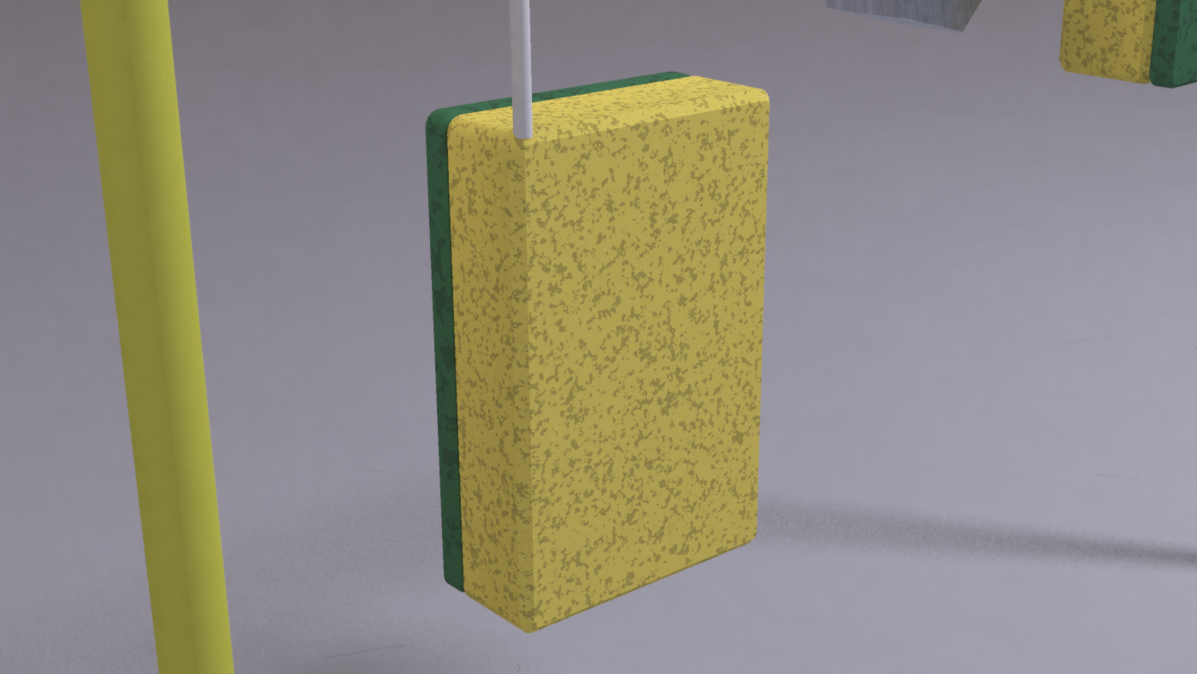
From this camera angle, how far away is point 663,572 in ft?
1.081

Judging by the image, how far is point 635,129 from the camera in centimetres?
29.4

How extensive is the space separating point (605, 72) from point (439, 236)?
140.6 cm

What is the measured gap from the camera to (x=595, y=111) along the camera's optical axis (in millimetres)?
295

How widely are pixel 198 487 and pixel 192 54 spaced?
164.6 cm

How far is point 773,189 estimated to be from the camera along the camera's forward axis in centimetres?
123.0

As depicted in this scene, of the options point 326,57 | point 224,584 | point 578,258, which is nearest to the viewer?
point 224,584

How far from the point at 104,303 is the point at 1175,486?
62.2 centimetres

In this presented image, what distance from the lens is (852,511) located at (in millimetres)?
710

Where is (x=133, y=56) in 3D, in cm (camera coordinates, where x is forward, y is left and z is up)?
(22.4, 6.4, 3.8)

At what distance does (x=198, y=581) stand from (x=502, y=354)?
0.070m

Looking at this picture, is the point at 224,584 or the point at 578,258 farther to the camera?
the point at 578,258

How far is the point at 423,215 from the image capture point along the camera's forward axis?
1172 mm

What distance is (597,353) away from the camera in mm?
302

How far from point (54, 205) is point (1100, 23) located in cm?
98.2

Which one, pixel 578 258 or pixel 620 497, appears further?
pixel 620 497

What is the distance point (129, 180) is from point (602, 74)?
146.3 cm

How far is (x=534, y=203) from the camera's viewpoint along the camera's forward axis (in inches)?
11.16

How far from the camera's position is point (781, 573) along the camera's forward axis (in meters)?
0.658

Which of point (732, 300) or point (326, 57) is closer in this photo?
point (732, 300)

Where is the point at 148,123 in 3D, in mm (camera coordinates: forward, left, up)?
(228, 63, 30)

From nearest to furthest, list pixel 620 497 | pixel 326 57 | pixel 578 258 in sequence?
1. pixel 578 258
2. pixel 620 497
3. pixel 326 57

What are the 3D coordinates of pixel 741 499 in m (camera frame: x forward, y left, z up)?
(0.339, -0.030, -0.034)
